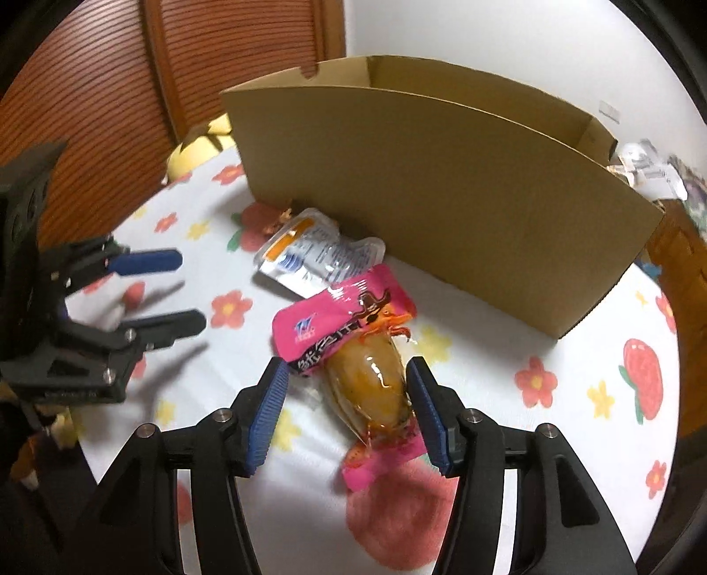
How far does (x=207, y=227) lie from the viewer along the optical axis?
244 mm

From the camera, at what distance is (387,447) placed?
4.43 inches

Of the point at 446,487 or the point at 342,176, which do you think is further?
the point at 342,176

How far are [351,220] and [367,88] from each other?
0.10 m

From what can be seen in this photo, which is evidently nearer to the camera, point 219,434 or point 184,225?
point 219,434

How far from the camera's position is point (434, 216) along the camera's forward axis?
0.487 feet

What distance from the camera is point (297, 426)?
0.14m

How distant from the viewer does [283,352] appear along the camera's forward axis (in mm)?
145

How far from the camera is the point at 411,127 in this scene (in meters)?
0.11

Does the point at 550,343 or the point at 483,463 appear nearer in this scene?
the point at 483,463

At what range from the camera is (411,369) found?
4.30 inches

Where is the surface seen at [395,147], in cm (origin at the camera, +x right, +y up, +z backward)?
(2.6, 7.7, -12.7)

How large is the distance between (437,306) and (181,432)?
0.529 ft

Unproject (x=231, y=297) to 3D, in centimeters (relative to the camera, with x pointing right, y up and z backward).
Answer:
(-8.5, -0.4, -19.0)

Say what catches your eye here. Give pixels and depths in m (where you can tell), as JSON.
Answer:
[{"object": "ribbed wooden wall panel", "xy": [111, 89]}, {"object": "brown drumstick", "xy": [354, 354], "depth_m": 0.120}, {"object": "cardboard box", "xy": [442, 186], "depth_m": 0.129}]

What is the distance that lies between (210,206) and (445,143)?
0.834ft

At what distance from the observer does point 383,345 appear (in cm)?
12.4

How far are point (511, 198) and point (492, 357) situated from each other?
0.316 ft
